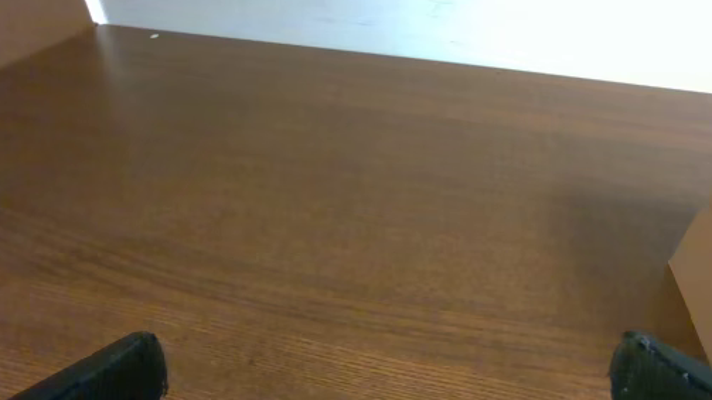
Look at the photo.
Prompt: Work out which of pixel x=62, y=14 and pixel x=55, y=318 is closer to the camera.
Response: pixel x=55, y=318

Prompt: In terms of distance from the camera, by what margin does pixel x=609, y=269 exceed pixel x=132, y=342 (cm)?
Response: 20.4 cm

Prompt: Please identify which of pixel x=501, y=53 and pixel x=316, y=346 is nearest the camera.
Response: pixel x=316, y=346

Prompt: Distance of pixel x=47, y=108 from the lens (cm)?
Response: 48.3 cm

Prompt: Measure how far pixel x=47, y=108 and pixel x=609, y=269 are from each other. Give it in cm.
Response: 53.2 cm

